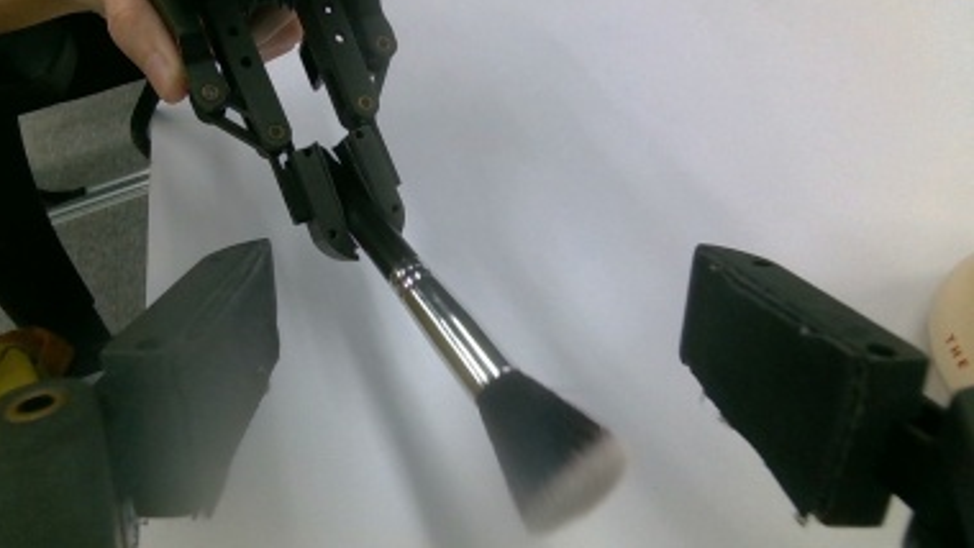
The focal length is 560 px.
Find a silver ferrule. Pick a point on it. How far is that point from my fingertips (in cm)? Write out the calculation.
Where the fingertips would meet: at (473, 271), depth ≈ 11.2 cm
Silver ferrule: at (478, 362), depth ≈ 13.3 cm
Ahead = object depth − fingertip depth = 13.3 − 11.2 = 2.1 cm
Right of the fingertips ≈ 0.3 cm
Down from the fingertips ≈ 2.3 cm
Straight-line distance = √(ahead² + right² + down²) = √(2.1² + 0.3² + 2.3²) = 3.1 cm
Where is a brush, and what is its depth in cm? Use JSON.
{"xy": [557, 451], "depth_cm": 11.2}
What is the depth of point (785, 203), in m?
0.255
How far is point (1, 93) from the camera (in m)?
0.307
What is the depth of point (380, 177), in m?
0.184
